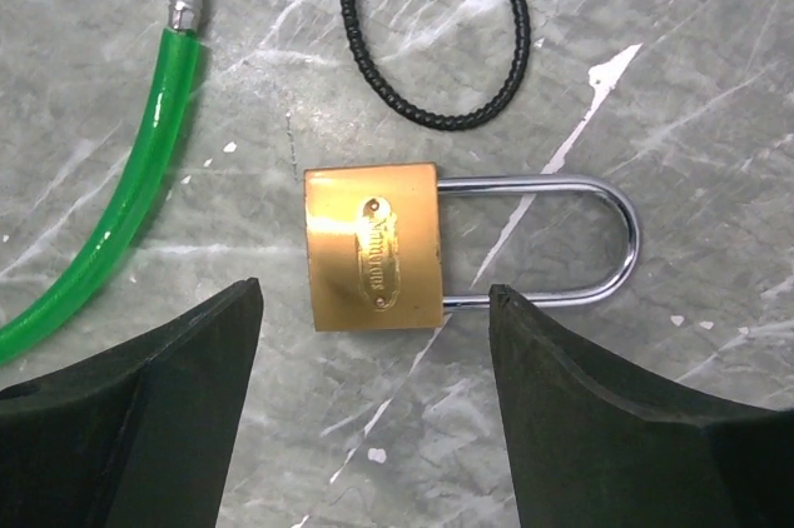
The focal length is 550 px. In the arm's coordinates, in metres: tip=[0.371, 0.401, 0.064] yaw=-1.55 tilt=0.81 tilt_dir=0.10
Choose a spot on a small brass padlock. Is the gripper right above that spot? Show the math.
Small brass padlock: at (372, 218)
Where the gripper would land: (384, 273)
Error right in the image ≈ -0.004 m
Error up in the image ≈ 0.018 m
Image right, in the arm's axes = (cos(yaw), sin(yaw)) = (cos(-1.55), sin(-1.55)) = (0.021, -1.000)
Image up, in the arm's axes = (-sin(yaw), cos(yaw)) = (1.000, 0.021)
Move = error right × image right + error up × image up = -0.004 × (0.021, -1.000) + 0.018 × (1.000, 0.021) = (0.018, 0.004) m
Target = tip + move = (0.371, 0.401) + (0.018, 0.004) = (0.389, 0.405) m
Distance to move = √(0.018² + 0.004²) = 0.018 m
Lined up (within 0.02 m)? 0.018 < 0.02, so yes
